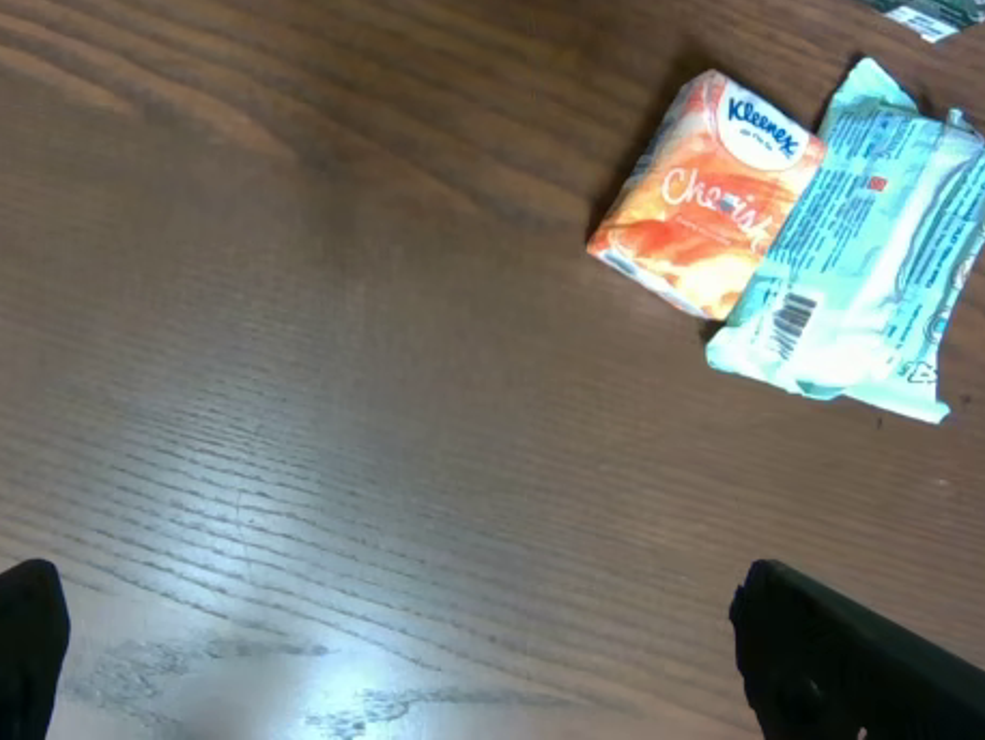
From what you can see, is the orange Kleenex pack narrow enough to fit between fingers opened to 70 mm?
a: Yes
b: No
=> a: Yes
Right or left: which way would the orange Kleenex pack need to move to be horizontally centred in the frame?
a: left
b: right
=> a: left
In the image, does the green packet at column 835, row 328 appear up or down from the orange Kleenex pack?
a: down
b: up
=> a: down
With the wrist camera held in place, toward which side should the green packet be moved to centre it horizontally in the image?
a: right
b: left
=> b: left
